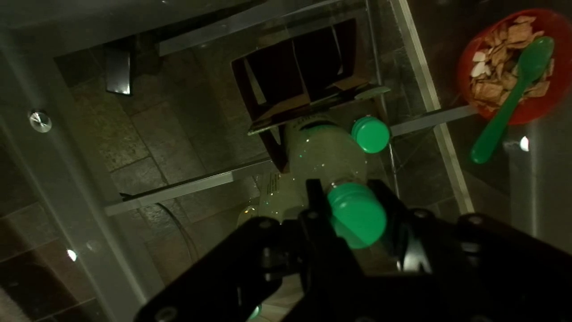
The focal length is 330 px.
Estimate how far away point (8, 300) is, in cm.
141.2
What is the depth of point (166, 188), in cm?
45.2
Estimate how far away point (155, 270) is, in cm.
49.2
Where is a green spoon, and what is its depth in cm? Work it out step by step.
Position in the image: (510, 102)
Opposite edges: (480, 164), (547, 36)
Apparent size = √((547 − 480)² + (164 − 36)²) = 144 px
Real size ≈ 15.6 cm
Depth = focal length × real size / apparent size = 330 × 15.6 / 144 = 35.8 cm
